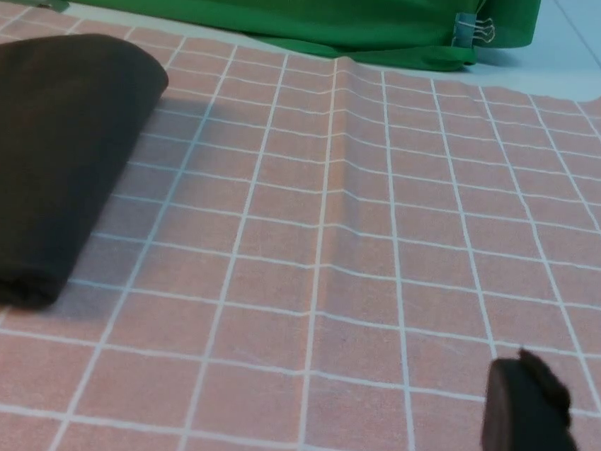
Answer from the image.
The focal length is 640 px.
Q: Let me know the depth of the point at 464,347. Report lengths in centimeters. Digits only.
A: 32.2
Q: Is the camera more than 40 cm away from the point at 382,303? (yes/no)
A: no
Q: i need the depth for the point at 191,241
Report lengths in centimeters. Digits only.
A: 36.1
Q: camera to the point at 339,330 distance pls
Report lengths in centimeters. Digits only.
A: 32.0
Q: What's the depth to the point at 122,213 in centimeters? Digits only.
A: 37.1
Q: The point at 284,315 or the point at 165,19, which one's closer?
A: point at 284,315
